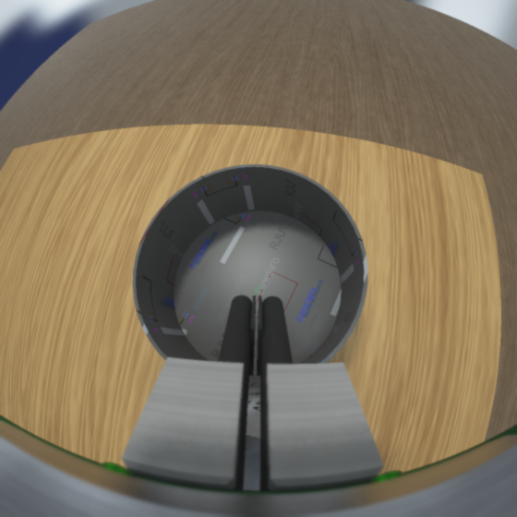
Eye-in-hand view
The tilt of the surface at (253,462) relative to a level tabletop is 0°.
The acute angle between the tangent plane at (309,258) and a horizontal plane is 0°.
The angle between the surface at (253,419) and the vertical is 0°.
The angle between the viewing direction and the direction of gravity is 20°.
